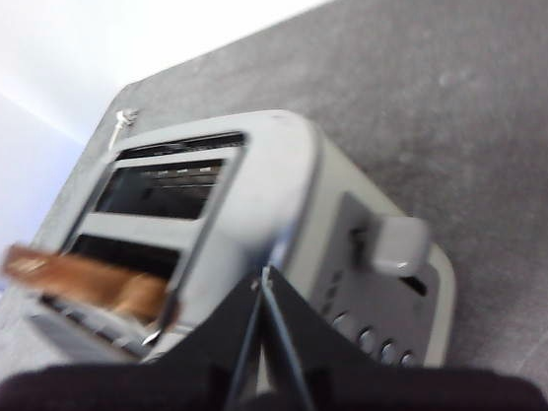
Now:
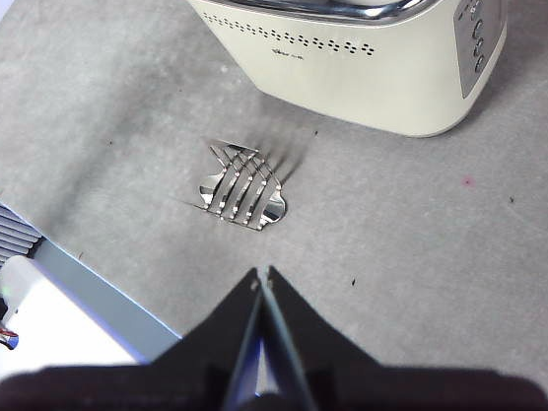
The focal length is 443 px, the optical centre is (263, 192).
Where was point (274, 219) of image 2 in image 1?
out of view
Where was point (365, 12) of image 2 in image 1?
hidden
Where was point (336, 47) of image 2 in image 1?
hidden
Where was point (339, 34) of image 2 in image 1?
hidden
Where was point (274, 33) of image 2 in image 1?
hidden
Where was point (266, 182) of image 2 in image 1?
out of view
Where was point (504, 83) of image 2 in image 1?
[478, 350]
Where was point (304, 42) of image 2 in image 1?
hidden
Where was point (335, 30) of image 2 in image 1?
hidden
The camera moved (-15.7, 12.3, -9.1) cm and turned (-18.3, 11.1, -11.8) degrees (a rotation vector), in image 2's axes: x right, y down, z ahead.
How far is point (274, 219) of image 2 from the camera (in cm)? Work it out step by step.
Same point in image 1: out of view, so can't triangulate
Depth ~ 45.9 cm
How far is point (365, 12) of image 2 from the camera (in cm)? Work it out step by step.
Same point in image 1: hidden, so can't triangulate
Depth ~ 27.9 cm
